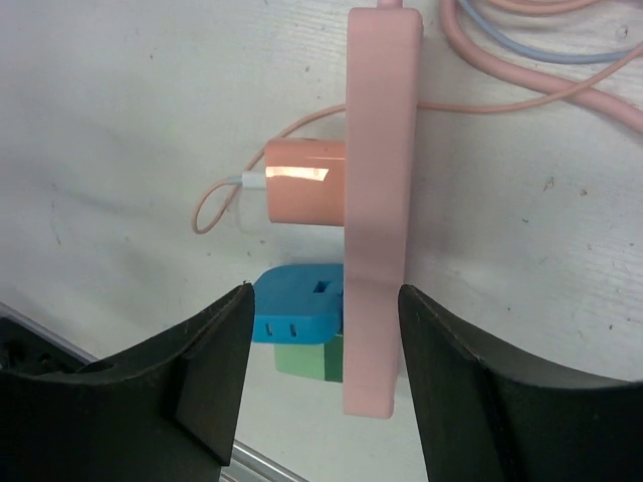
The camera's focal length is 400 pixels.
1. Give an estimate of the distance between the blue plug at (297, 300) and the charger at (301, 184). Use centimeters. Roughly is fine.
6 centimeters
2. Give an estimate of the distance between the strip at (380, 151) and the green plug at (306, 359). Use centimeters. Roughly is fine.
13 centimeters
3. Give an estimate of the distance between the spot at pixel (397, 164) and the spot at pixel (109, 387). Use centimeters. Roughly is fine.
14 centimeters
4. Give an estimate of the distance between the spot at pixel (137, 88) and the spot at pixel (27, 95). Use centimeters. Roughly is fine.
13 centimeters
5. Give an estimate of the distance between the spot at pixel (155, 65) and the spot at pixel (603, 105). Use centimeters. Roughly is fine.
26 centimeters
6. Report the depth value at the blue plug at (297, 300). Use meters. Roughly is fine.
0.21 meters
